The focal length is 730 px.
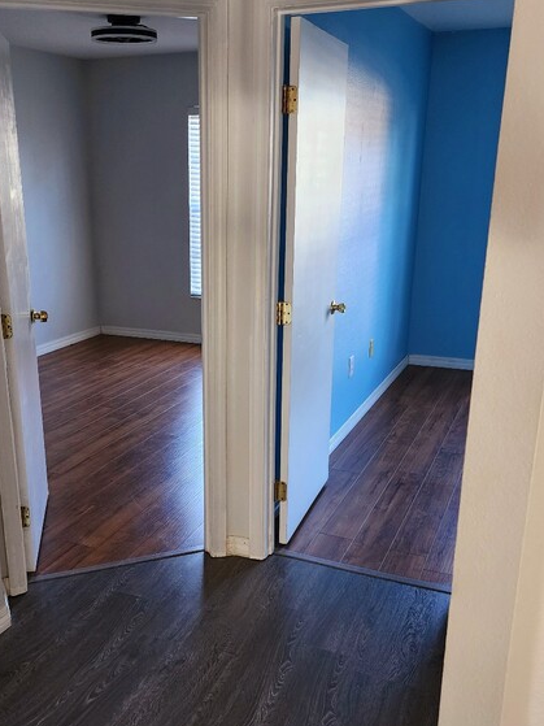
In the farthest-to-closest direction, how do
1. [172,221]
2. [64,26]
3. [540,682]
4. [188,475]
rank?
[172,221] → [64,26] → [188,475] → [540,682]

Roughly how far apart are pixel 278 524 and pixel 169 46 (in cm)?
441

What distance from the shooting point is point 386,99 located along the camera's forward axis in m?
4.66

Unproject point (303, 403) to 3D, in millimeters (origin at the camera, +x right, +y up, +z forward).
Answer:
(131, -177, 3169)

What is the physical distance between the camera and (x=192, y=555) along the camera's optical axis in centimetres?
306

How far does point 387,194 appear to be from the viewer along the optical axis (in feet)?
16.3

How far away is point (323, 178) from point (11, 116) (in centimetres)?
128

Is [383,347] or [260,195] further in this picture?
[383,347]

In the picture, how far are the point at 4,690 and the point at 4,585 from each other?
0.51 metres

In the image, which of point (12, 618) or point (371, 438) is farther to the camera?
point (371, 438)

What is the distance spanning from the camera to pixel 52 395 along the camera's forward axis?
5261 mm

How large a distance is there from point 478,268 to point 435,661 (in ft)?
12.8

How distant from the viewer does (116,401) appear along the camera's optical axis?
515 cm

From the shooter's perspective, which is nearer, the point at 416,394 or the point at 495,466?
the point at 495,466

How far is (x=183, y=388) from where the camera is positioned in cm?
547

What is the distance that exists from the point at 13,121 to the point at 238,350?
1288mm

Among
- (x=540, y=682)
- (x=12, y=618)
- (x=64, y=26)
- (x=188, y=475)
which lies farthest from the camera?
(x=64, y=26)

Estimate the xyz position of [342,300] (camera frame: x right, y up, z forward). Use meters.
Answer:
(0.38, 0.33, 4.09)

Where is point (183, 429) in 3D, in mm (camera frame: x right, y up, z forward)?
(-562, -423, 4617)

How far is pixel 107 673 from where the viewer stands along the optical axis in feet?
7.52

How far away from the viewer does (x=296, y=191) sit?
2.80 meters

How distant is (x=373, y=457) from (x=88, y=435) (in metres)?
1.74

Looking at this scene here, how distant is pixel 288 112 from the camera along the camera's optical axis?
8.85 ft
